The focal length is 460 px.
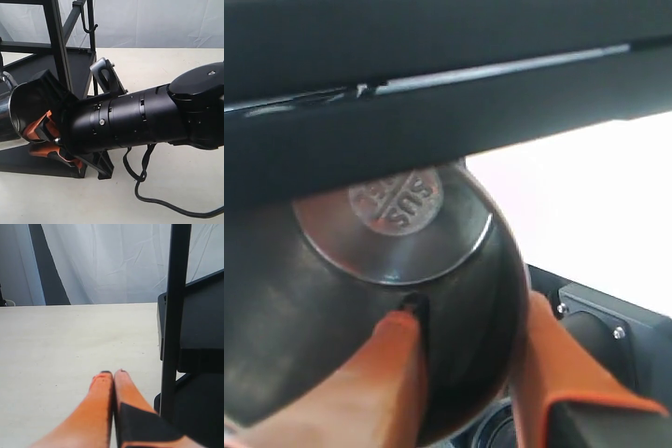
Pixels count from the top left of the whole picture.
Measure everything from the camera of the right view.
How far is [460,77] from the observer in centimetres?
6.7

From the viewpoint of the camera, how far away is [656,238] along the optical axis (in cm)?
33.5

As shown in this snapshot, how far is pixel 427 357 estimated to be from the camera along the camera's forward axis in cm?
10.9

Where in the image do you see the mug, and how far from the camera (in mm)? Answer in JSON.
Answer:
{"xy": [396, 238], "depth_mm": 156}

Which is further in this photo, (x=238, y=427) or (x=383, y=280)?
(x=383, y=280)

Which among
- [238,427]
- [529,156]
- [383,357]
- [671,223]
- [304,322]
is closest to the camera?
[383,357]

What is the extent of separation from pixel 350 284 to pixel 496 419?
18.7 cm

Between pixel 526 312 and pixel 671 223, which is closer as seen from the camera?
pixel 526 312

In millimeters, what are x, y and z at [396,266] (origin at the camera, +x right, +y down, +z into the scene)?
(-17, 14, 158)

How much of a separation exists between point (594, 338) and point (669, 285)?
0.073 meters

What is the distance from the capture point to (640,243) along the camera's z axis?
350 millimetres

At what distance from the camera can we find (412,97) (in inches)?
2.55

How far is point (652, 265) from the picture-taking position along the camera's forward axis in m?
0.346

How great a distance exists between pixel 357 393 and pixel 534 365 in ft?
0.113

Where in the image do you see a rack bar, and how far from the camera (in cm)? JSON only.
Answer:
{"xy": [457, 93], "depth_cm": 6.7}

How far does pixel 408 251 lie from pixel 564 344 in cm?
7.8

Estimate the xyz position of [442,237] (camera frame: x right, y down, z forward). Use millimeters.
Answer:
(-2, 5, 154)

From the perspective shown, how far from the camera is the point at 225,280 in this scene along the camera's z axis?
0.428ft

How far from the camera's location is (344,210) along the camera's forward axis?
0.506 feet
